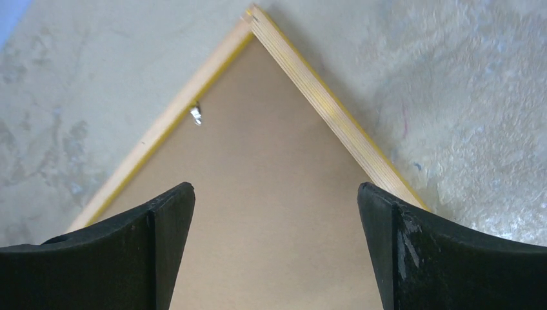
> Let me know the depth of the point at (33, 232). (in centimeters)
40.3 cm.
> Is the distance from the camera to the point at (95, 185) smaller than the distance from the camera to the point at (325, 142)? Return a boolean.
False
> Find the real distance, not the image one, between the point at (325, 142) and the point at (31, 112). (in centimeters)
41.1 cm.
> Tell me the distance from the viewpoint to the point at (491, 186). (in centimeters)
17.9 cm.
